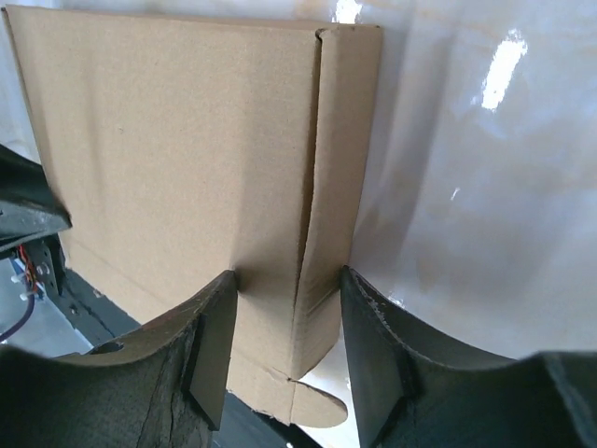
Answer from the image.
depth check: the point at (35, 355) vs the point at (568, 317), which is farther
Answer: The farther one is the point at (568, 317).
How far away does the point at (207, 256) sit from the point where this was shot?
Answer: I'd estimate 0.15 meters.
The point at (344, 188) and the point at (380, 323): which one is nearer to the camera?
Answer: The point at (380, 323).
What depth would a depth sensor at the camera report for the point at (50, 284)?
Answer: Roughly 0.38 meters.
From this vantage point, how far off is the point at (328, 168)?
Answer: Roughly 0.11 meters from the viewpoint.
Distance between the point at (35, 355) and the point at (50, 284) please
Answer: Around 0.42 meters.
